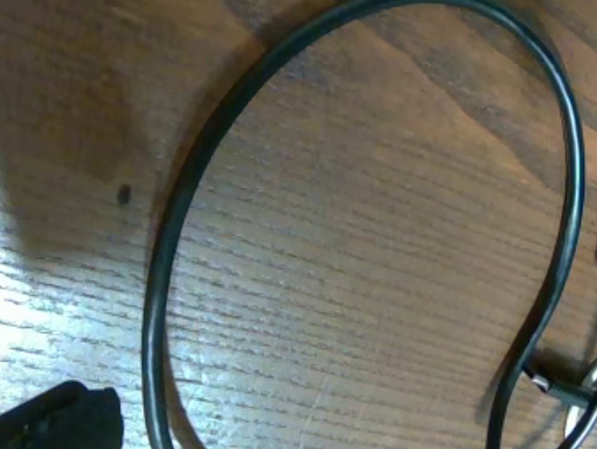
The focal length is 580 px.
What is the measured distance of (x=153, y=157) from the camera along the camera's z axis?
0.13 meters

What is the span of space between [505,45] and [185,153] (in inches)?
3.15

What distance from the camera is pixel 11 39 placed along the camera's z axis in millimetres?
115

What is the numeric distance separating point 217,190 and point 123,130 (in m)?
0.02

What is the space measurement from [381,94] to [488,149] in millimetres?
33

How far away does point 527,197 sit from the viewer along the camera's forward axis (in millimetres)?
151

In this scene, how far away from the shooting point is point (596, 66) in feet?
0.46

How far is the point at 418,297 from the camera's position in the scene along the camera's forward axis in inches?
6.15

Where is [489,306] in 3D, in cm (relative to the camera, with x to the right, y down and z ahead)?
(5.6, 2.4, 16.2)

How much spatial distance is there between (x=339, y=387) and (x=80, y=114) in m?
0.10

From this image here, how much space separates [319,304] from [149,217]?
0.05 metres

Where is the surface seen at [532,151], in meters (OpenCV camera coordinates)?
(0.063, -0.019, 0.147)

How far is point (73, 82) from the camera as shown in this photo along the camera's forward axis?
0.393 ft

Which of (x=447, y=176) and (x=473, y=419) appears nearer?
(x=447, y=176)

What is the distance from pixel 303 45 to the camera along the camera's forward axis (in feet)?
0.40

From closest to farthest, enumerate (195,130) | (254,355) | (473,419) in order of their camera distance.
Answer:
1. (195,130)
2. (254,355)
3. (473,419)

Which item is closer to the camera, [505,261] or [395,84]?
[395,84]

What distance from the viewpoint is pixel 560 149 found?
14.8 cm

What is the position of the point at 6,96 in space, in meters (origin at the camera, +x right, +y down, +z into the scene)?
(-0.056, -0.025, 0.119)

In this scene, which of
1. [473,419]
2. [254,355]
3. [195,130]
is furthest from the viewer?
[473,419]

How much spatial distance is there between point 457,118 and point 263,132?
4.8 cm

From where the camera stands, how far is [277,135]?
13.2 centimetres

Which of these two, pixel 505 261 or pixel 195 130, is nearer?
pixel 195 130
